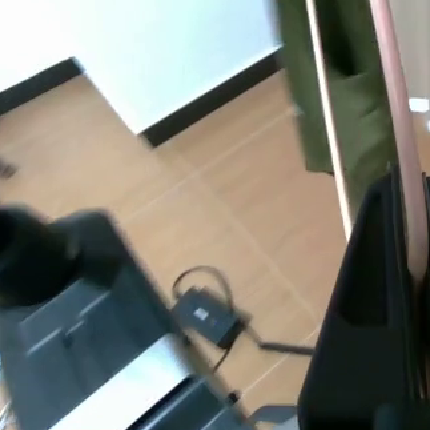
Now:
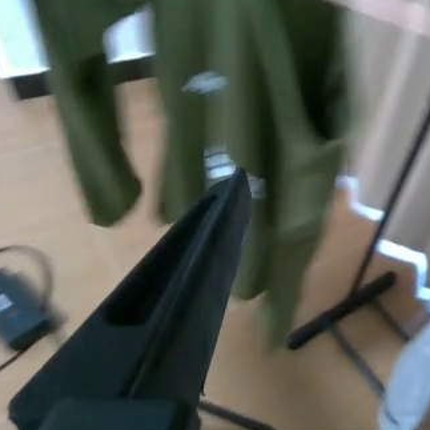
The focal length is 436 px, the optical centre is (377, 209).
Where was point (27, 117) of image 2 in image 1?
[163, 161]
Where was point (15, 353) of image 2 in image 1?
[224, 351]
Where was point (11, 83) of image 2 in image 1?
[144, 136]
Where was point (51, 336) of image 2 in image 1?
[244, 332]
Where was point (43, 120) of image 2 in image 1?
[175, 159]
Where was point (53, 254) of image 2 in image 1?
[223, 267]
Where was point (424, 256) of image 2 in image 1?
out of view
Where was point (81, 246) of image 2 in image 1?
[242, 254]
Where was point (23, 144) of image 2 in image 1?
[169, 183]
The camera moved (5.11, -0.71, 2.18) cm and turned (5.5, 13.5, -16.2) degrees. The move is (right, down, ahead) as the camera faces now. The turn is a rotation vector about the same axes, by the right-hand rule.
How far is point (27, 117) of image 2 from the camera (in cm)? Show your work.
Same point in image 1: (163, 161)
Lens distortion: too large to triangulate
Depth by eye: about 141.4 cm
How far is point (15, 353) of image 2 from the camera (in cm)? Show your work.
Same point in image 1: (224, 351)
Lens distortion: too large to triangulate
Depth by eye: about 97.0 cm
